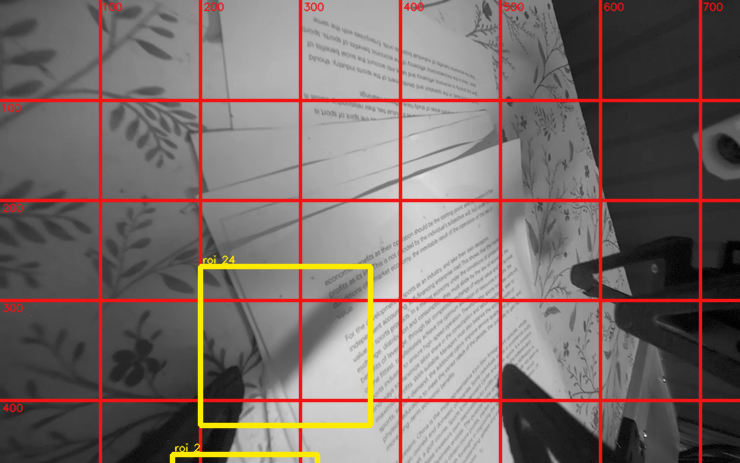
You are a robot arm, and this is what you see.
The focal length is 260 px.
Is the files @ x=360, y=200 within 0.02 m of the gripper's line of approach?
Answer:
No
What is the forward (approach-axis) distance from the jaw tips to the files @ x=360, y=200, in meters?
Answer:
0.069 m
